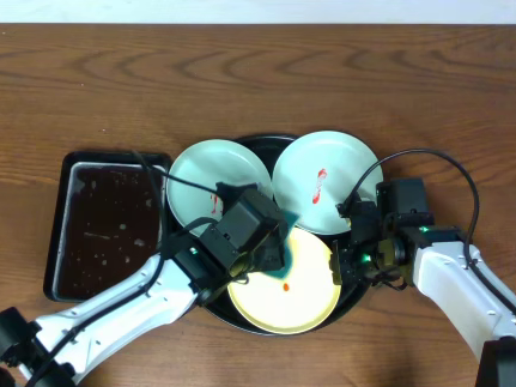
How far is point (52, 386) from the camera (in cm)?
41.8
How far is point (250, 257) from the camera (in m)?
0.69
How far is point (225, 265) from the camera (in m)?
0.63
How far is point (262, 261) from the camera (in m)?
0.72
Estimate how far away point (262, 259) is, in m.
0.72
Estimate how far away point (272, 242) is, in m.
0.73
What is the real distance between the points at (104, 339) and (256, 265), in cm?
29.0
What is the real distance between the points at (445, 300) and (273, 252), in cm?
22.7
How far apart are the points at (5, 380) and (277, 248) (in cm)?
38.7
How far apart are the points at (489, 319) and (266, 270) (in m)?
0.30
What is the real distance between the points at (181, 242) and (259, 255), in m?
0.14
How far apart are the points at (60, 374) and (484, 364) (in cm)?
34.7
